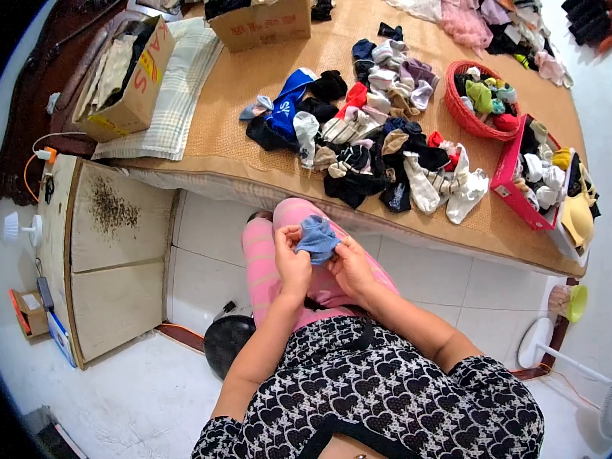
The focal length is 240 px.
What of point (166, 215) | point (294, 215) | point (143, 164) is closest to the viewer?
point (294, 215)

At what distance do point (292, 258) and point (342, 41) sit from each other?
2.366 ft

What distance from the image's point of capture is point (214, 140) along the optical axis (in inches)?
24.06

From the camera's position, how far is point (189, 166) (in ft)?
2.014

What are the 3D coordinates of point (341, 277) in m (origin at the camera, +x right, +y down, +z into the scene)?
(0.066, 0.090, 0.435)

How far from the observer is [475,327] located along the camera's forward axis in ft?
2.605

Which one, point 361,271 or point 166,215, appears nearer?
point 361,271

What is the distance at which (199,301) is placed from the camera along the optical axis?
3.509 ft

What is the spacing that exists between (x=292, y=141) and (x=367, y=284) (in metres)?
0.387

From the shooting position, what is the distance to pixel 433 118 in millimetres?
565

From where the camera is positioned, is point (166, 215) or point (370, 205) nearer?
point (370, 205)

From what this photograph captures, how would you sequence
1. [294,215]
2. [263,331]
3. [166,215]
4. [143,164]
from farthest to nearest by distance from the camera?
[166,215] > [143,164] > [294,215] > [263,331]

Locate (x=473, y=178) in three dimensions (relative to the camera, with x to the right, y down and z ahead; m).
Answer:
(0.451, -0.139, 0.512)

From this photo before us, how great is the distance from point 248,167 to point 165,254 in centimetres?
78.6

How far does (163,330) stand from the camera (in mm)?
1016

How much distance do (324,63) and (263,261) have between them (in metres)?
0.620

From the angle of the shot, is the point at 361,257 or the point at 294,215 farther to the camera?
the point at 294,215

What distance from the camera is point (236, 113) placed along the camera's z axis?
0.618 metres

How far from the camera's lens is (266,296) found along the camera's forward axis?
1.804ft

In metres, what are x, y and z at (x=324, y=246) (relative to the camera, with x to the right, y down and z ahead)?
(0.034, 0.031, 0.432)

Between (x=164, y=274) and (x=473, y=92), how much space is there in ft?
4.856

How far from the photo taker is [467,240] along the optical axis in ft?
1.772

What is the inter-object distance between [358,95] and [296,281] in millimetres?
501
